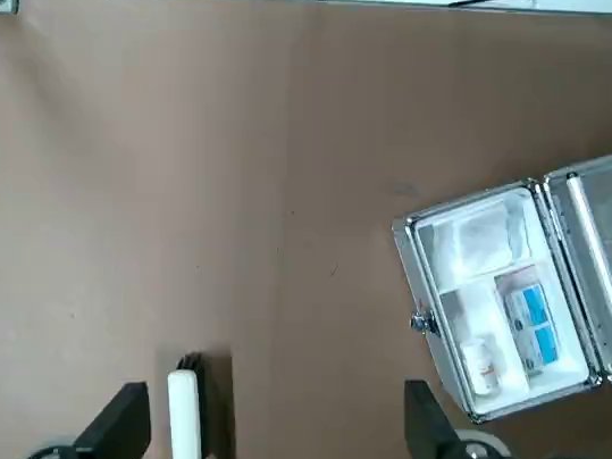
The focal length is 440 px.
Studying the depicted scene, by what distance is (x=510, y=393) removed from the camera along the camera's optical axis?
0.51 meters

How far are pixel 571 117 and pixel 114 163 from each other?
0.65 meters

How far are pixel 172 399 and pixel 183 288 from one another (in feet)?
0.49

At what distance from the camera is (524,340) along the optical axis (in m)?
0.52

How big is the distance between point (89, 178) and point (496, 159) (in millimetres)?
580

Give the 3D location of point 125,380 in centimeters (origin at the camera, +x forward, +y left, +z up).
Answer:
(62.7, 25.9, -21.6)

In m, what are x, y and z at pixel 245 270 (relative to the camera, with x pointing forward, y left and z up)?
(0.623, 0.085, -0.059)

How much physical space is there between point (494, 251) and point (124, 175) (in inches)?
19.90

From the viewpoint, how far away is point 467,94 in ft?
2.02

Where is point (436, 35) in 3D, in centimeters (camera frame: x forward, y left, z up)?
(61.7, -18.4, 27.3)

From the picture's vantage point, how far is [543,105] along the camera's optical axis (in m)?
0.61

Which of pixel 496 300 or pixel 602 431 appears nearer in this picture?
pixel 496 300

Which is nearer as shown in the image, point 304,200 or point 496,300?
point 496,300

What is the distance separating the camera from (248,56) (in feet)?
2.05

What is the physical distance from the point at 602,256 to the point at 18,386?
0.78m

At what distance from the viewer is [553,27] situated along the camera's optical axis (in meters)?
0.61

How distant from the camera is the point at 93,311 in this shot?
0.63m

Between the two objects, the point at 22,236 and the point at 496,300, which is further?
the point at 22,236

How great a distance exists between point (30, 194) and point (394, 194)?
52.4 centimetres

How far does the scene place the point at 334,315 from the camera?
0.62 metres

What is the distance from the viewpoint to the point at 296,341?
2.034 ft
